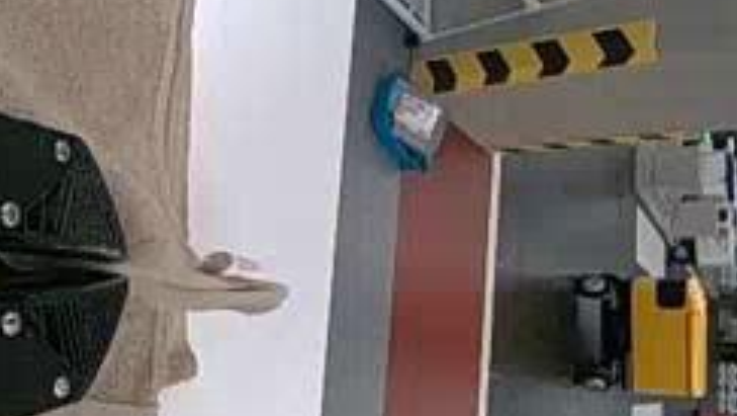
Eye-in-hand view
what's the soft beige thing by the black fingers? It's a piece of cloth that looks like a towel.
Which has the larger distance to the camera, the spot at pixel 699,28 or the spot at pixel 462,126? The farther one is the spot at pixel 462,126.
Which of these two is further from the camera: the spot at pixel 620,110, the spot at pixel 632,192? The spot at pixel 632,192 is further away.
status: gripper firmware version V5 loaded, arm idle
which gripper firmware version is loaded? The gripper firmware version is V5.
Check whether the distance from the camera to the towel at 43,10 exceeds 0.13 metres. Return a boolean. true
The spot at pixel 665,86 and the spot at pixel 253,62: which is further from the camera? The spot at pixel 665,86, by depth.
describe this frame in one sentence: A black gripper is at a crumpled beige cloth on a white surface, with a grey and red floor, striped hazard markings and a yellow wheeled machine beyond.
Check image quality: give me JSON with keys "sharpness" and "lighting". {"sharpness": "soft, low detail", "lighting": "adequate"}
